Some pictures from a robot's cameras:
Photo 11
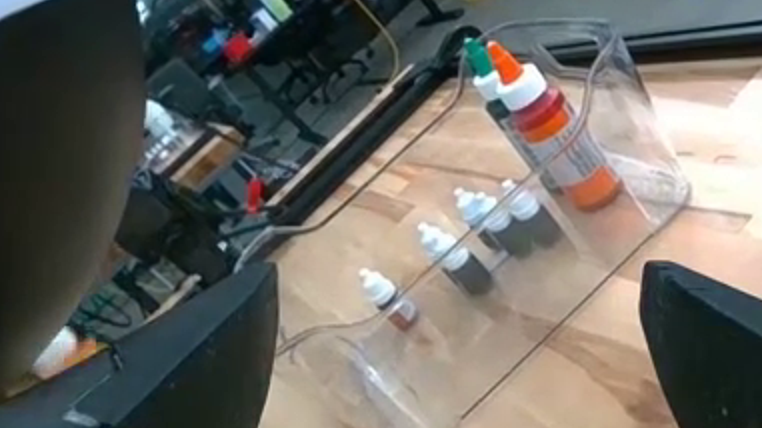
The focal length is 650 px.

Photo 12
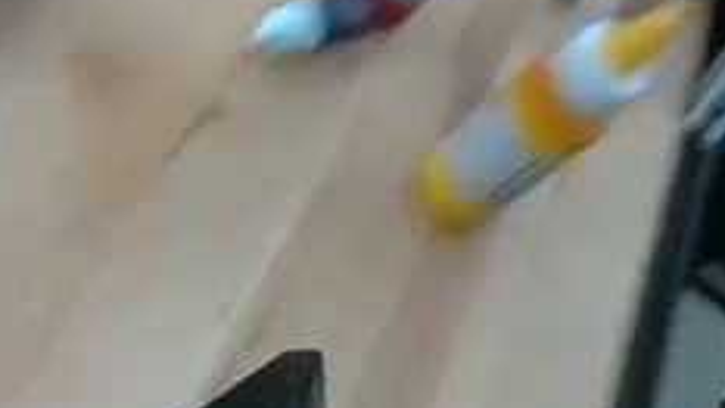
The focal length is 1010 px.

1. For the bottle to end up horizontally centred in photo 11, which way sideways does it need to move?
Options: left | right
left
